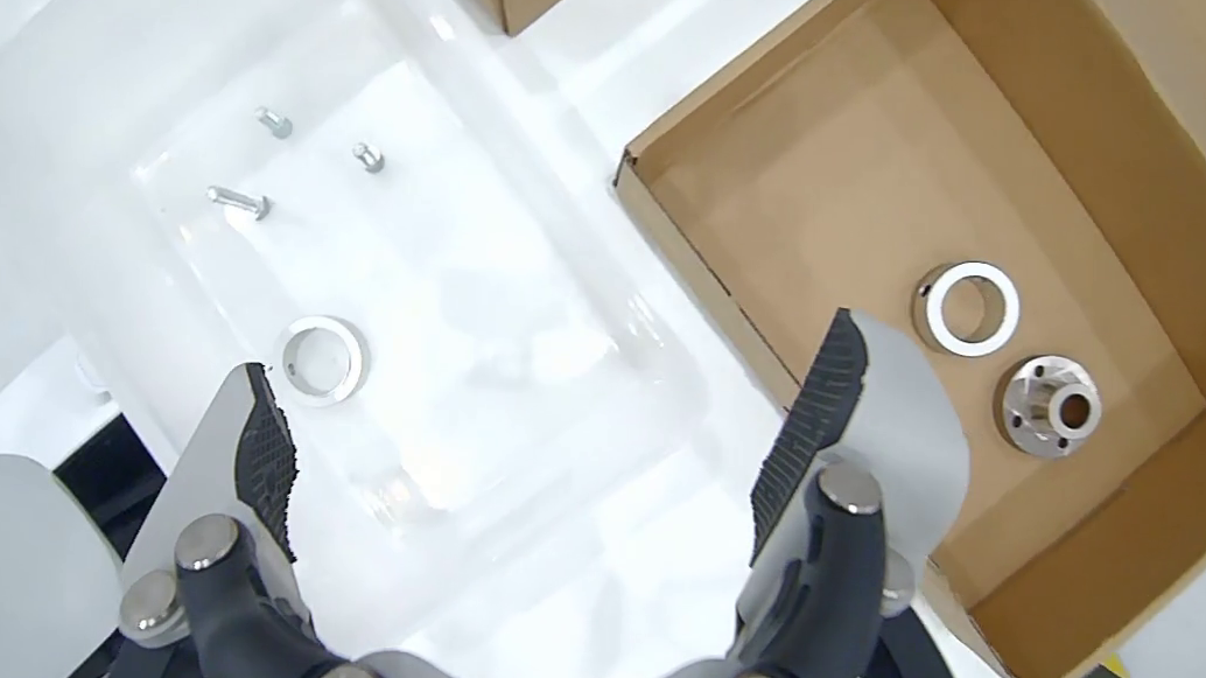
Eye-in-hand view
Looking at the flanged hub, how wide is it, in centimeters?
Maybe 5.1 centimeters.
